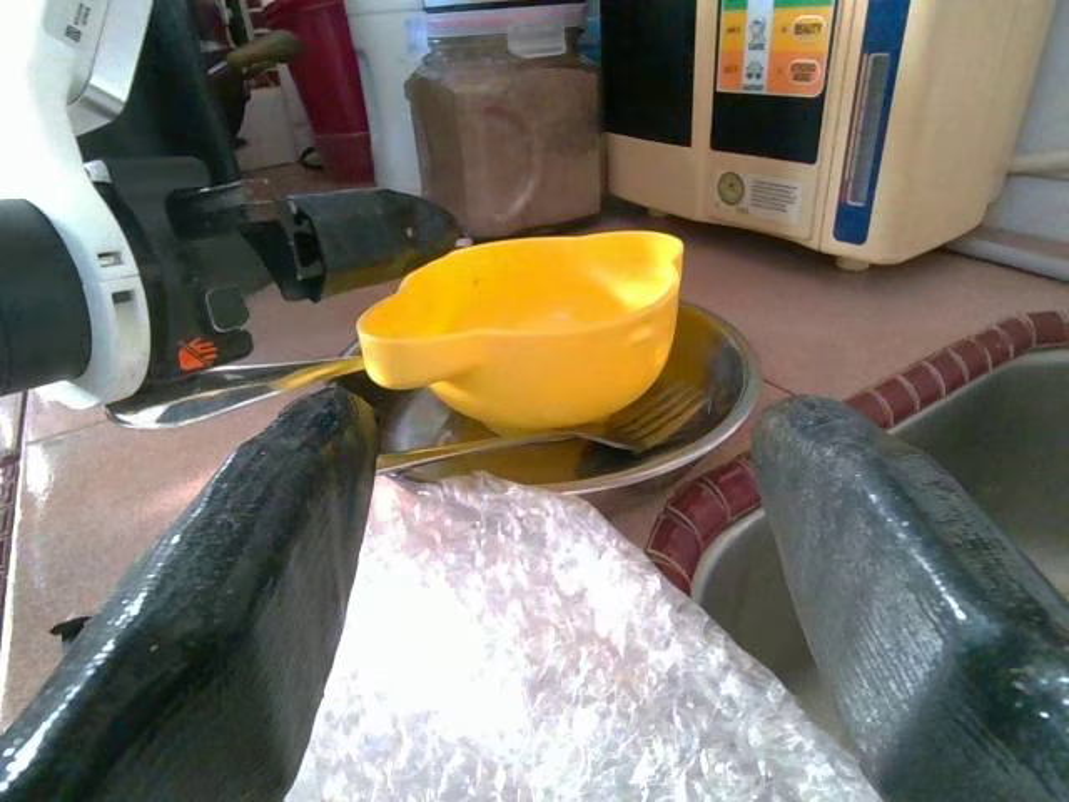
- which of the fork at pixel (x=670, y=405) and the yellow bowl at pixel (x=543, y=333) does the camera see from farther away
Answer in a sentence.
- Comparing how far the fork at pixel (x=670, y=405) and the yellow bowl at pixel (x=543, y=333) are from the camera, the farther is the fork.
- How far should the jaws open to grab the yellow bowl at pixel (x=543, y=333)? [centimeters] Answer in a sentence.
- The real-world width of the yellow bowl at pixel (x=543, y=333) is close to 10.8 centimeters.
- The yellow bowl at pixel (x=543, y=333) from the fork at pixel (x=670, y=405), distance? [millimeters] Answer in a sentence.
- The real-world distance between the yellow bowl at pixel (x=543, y=333) and the fork at pixel (x=670, y=405) is approximately 71 millimeters.
